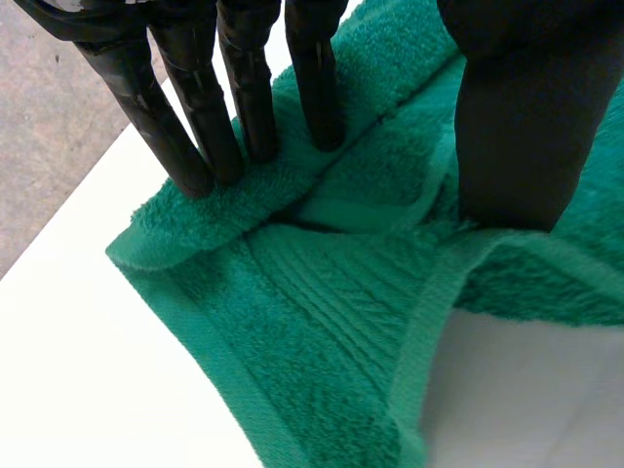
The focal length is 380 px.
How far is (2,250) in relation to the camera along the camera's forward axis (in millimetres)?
474

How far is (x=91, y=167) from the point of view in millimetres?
494

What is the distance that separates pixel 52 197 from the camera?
48.2 cm

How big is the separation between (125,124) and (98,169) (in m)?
0.070

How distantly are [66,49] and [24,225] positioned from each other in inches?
8.69

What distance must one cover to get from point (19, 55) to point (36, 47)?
0.020 meters

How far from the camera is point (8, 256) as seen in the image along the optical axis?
0.480m

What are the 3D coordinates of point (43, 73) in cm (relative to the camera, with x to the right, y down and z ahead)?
(-30.6, -18.6, 43.1)

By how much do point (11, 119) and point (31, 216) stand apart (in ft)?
0.389

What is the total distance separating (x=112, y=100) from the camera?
1.576 ft

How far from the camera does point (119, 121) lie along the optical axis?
1.619 ft

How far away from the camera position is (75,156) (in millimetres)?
480

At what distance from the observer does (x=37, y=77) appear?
1.408ft

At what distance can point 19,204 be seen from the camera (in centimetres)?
46.5

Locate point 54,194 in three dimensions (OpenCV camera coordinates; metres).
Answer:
(-0.329, -0.054, 0.482)

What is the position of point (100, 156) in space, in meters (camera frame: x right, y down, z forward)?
(-0.276, -0.105, 0.495)
